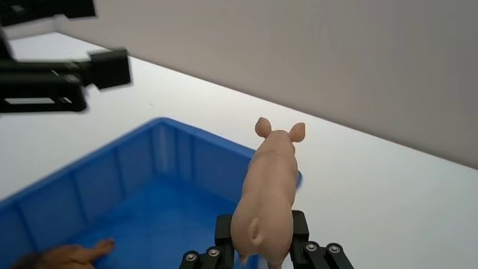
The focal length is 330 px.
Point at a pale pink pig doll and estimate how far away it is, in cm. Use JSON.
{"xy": [262, 219], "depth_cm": 15.3}
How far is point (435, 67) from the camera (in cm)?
44.9
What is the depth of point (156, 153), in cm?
37.2
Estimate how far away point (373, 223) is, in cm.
35.9
